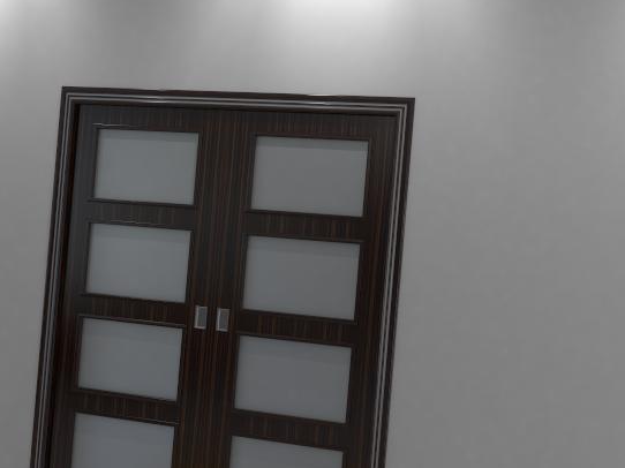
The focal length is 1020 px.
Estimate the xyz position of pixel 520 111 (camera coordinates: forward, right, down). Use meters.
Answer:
(4.16, 0.86, -0.51)

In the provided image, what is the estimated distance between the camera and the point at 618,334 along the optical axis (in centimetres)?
398

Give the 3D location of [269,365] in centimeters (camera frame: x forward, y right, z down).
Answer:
(458, -19, 59)

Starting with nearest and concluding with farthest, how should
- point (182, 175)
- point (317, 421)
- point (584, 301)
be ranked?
point (584, 301) → point (317, 421) → point (182, 175)

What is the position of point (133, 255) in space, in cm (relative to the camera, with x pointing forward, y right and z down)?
(486, -84, 10)

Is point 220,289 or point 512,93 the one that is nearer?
point 512,93

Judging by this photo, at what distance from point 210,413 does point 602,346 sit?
1.78 m

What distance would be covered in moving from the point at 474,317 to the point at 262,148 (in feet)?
4.05

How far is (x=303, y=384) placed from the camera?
14.8ft

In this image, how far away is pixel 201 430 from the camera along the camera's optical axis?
184 inches

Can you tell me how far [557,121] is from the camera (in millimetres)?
4106

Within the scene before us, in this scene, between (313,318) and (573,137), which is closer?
(573,137)

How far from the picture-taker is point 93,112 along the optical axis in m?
4.95

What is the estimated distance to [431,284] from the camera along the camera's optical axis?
4274 millimetres

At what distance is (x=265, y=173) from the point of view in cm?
462

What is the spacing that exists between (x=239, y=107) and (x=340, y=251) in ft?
2.63

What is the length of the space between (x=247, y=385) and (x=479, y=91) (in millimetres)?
1655

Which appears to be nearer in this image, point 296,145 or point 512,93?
point 512,93

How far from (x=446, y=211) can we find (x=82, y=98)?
6.12ft

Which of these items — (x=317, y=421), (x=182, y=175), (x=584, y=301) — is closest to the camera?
(x=584, y=301)

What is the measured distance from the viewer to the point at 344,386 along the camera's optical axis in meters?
4.44

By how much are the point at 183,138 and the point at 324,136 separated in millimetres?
706

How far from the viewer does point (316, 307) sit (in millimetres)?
4504
